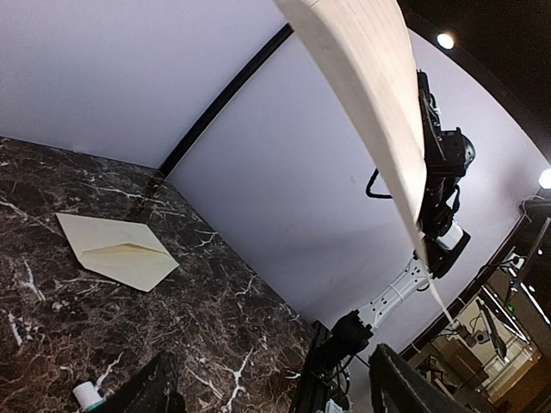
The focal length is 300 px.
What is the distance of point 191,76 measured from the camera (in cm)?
78.0

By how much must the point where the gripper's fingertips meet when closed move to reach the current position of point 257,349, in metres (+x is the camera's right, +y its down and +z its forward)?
(-0.023, 0.220, 0.434)

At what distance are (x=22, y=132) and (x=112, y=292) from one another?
0.408 metres

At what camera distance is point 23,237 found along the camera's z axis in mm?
306

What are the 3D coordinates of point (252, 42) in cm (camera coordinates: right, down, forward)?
(-5.1, -54.0, 86.4)

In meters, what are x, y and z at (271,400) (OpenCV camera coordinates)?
(0.006, 0.320, 0.419)

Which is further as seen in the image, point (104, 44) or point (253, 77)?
point (253, 77)

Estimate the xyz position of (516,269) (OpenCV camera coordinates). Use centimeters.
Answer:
(75.9, 18.9, 66.5)

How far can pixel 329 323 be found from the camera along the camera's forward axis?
2.827 ft

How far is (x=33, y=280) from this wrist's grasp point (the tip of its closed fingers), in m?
0.343

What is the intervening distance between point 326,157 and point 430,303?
1.818 ft

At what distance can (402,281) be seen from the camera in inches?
23.91

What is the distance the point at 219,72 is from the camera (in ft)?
2.837

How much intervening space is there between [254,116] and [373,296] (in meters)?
0.685

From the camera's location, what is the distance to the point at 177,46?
0.653 meters

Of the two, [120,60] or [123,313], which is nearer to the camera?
[123,313]

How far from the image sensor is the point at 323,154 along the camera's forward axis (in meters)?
0.882

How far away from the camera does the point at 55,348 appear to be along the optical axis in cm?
23.4

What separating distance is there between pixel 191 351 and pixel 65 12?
24.41 inches

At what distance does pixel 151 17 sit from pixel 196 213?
0.572 meters

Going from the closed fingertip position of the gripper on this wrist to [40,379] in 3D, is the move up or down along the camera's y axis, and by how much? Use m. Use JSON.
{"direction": "down", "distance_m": 0.113}

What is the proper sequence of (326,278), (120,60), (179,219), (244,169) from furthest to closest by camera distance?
(244,169), (326,278), (179,219), (120,60)

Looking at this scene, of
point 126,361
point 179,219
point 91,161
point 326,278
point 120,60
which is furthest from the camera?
point 326,278

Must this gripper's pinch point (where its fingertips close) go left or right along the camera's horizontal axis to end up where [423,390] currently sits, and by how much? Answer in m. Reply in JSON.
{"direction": "right", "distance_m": 0.038}

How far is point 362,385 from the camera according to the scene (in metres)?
0.672

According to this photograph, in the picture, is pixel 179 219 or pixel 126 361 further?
pixel 179 219

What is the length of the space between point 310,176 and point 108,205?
577mm
